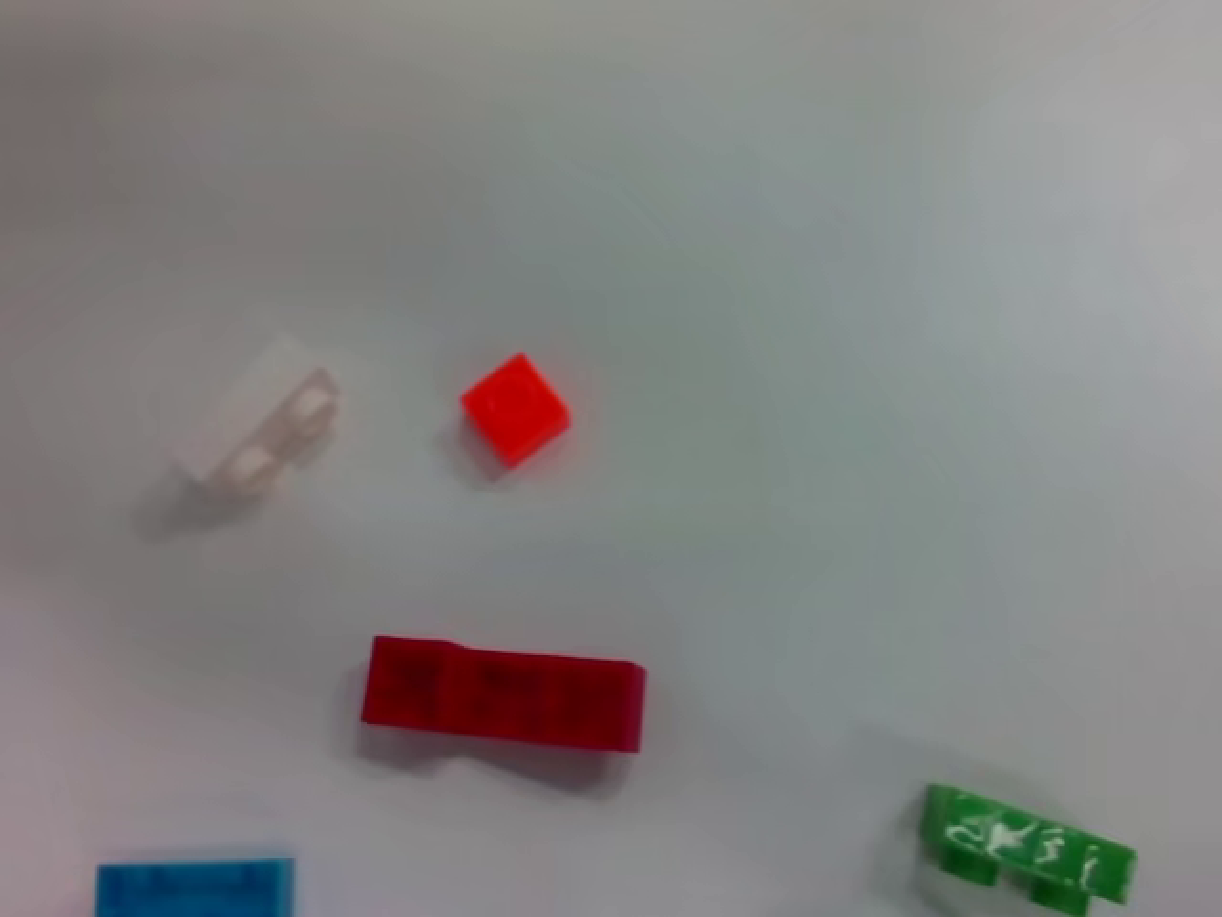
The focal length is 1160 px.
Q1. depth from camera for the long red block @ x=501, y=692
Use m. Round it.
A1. About 0.21 metres

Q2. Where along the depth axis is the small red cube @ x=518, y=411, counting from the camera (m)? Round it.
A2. About 0.22 metres

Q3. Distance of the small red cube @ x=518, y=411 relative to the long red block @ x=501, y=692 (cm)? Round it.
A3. About 5 centimetres

